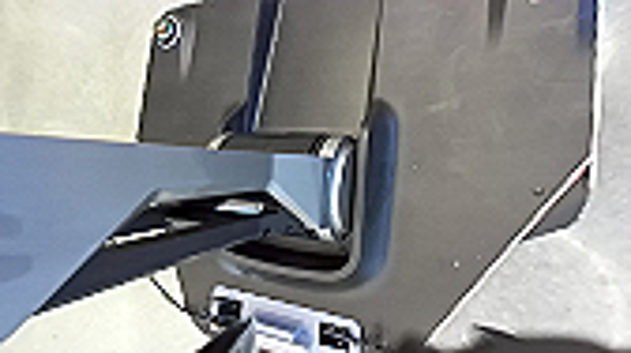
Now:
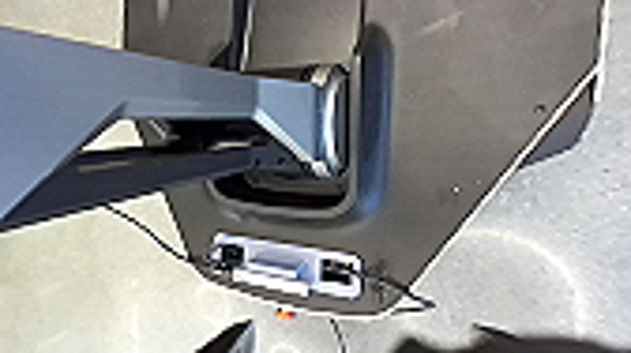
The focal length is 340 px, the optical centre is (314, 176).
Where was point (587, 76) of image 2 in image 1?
[580, 167]
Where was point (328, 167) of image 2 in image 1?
[332, 231]
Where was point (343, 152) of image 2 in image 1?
[347, 217]
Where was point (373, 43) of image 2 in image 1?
[381, 117]
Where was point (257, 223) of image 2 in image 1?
[258, 279]
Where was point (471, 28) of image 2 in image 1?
[472, 111]
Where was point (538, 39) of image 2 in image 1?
[535, 127]
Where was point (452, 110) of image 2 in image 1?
[454, 186]
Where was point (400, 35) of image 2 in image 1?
[406, 112]
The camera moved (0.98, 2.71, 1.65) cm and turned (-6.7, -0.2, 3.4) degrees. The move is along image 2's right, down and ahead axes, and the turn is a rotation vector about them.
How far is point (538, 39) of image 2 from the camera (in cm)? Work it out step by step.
In image 1: (535, 127)
Lens distortion: small
With the camera's turn undone = (535, 127) rotated by (6.7, 0.2, -3.4) degrees = (538, 72)
Parallax in y = 72 - 39 = 33 px
Pixels from centre = 72 - 176 = -104 px
Depth = (focal length * move down - pixels from centre * move ahead) / parallax = (340 * 2.71 - (-104) * 1.65) / 33 = (921.4 - (-171.6)) / 33 = 1093 / 33 = 33.1 cm
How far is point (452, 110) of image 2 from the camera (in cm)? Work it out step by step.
In image 1: (454, 186)
Lens distortion: small
With the camera's turn undone = (454, 186) rotated by (6.7, 0.2, -3.4) degrees = (455, 138)
Parallax in y = 138 - 110 = 28 px
Pixels from centre = 138 - 176 = -38 px
Depth = (focal length * move down - pixels from centre * move ahead) / parallax = (340 * 2.71 - (-38) * 1.65) / 28 = (921.4 - (-62.7)) / 28 = 984.1 / 28 = 35.1 cm
